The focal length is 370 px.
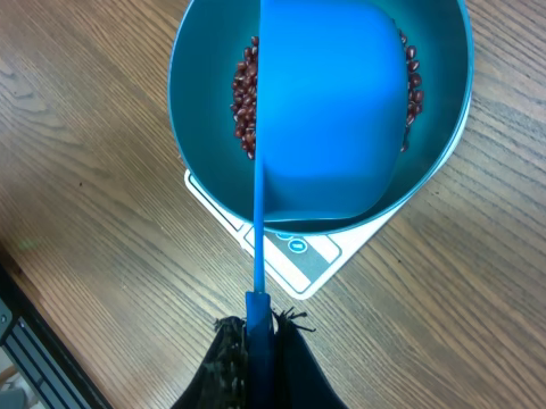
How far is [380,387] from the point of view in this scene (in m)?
0.298

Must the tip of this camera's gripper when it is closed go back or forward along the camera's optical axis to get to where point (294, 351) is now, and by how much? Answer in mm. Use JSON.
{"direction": "back", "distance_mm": 23}

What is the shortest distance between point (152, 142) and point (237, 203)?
0.574 feet

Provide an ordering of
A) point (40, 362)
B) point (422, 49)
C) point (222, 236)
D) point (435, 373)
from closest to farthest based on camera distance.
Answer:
point (422, 49)
point (435, 373)
point (222, 236)
point (40, 362)

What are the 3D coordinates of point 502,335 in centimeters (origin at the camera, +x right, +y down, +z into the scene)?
(16.4, 9.4, 26.2)

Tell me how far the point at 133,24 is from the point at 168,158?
13.6 centimetres

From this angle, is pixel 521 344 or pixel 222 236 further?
pixel 222 236

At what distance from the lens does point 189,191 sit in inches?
13.74

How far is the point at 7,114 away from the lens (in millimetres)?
435

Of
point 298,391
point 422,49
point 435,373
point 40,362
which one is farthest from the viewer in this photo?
point 40,362

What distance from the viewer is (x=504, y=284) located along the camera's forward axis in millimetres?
259

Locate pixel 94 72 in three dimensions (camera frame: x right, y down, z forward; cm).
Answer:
(-18.5, -13.8, 38.0)

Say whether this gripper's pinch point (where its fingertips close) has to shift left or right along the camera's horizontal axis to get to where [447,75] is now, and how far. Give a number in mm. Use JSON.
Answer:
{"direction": "right", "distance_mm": 91}

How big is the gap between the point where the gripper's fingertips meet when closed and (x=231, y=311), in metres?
0.260

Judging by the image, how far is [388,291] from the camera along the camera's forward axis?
289 millimetres

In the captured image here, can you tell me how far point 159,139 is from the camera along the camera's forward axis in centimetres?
35.7

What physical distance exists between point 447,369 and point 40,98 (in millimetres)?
485

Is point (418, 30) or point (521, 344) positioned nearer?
point (418, 30)

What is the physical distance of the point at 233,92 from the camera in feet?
0.879

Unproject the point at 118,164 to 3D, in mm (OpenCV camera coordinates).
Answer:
(-159, -42, 378)

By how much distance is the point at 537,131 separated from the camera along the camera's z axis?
0.244m

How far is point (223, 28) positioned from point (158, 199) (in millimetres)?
183

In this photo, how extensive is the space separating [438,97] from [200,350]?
304mm

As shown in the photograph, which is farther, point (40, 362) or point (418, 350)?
point (40, 362)

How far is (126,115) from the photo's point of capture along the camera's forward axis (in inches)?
14.53

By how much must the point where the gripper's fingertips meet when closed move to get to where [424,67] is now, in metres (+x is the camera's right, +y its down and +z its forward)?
(0.091, -0.115, 0.122)

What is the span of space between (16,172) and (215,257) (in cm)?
28.6
